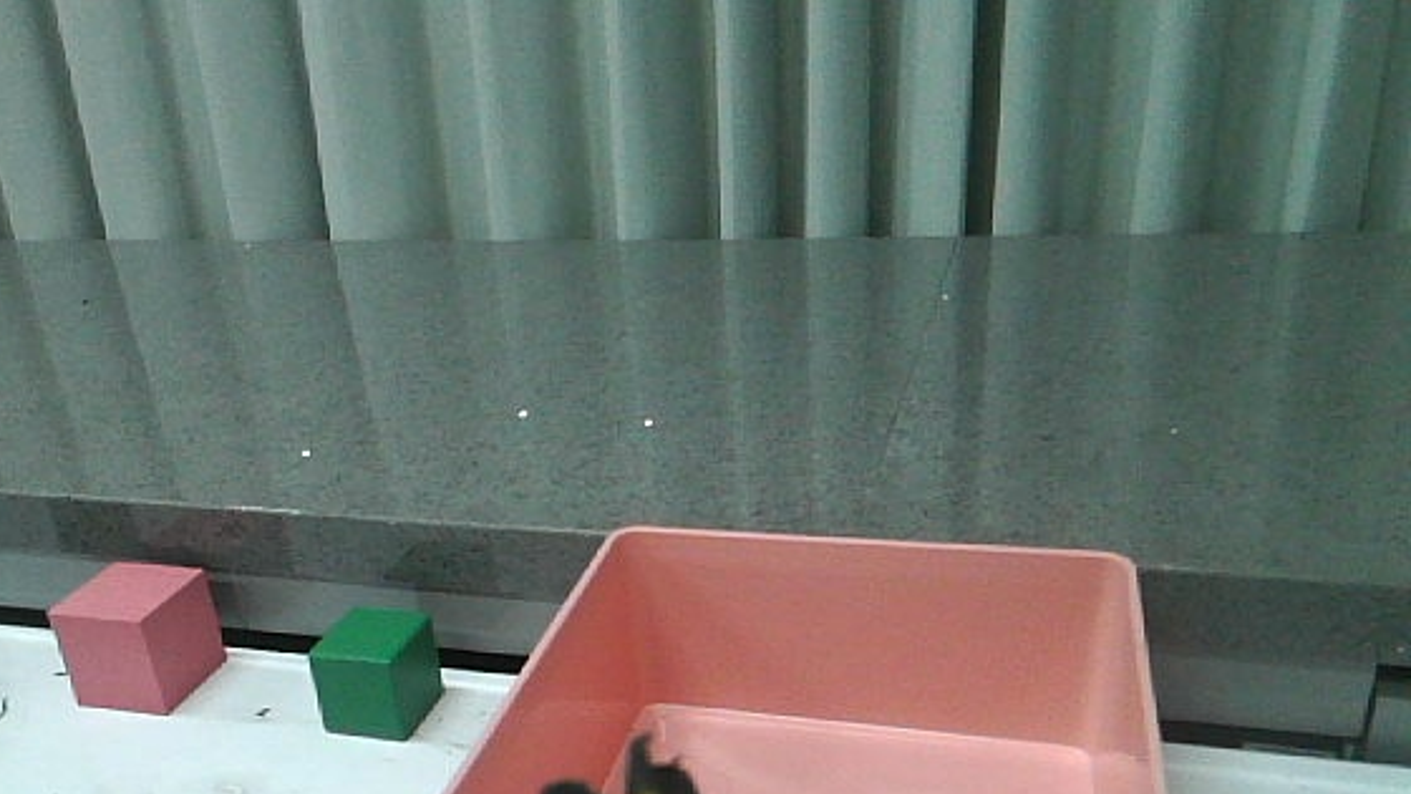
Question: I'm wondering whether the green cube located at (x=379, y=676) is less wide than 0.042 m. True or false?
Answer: False

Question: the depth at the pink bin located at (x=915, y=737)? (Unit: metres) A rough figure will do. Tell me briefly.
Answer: About 0.60 m.

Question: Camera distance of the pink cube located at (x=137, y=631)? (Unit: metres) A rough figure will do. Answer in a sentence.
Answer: It's 0.66 m away.

